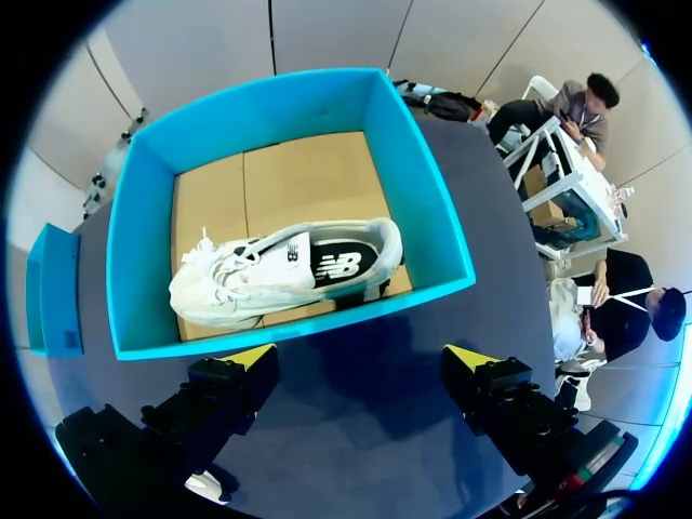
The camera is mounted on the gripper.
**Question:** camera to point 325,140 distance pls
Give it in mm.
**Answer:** 338 millimetres

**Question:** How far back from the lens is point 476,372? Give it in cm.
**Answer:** 7.2 centimetres

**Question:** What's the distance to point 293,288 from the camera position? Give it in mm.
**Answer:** 185 millimetres

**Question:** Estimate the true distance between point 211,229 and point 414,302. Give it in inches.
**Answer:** 11.8 inches

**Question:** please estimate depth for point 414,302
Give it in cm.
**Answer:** 17.2 centimetres

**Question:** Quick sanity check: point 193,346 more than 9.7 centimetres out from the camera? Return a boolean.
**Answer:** true

